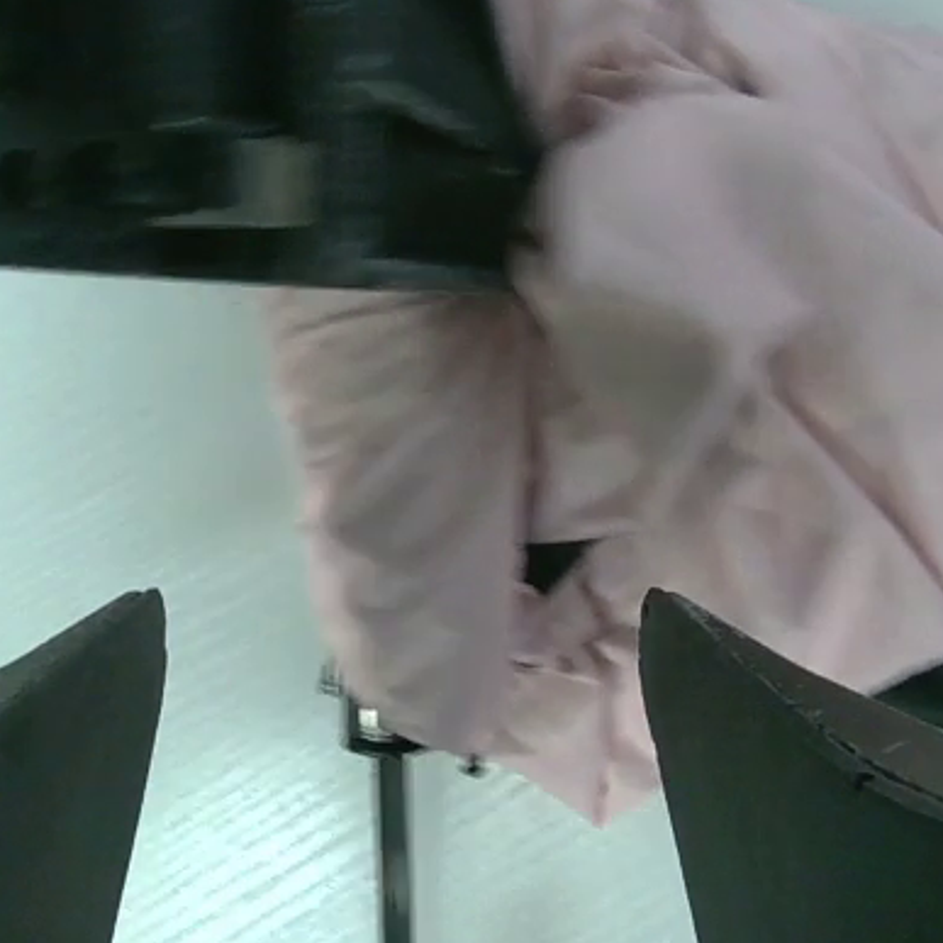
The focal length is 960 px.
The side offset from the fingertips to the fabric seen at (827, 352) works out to 3.5 inches to the right.
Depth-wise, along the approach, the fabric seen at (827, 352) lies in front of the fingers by 2.8 inches.
